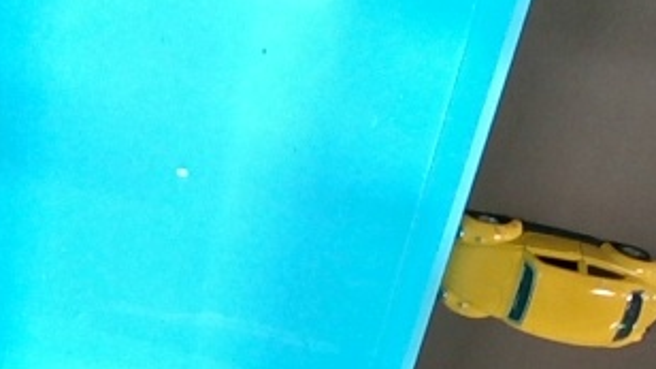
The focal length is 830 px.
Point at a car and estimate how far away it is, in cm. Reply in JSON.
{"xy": [556, 282], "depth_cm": 36.4}
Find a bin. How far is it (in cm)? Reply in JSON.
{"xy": [218, 158], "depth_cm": 38.0}
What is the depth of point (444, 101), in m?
0.36
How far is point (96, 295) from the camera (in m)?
0.41
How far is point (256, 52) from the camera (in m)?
0.36
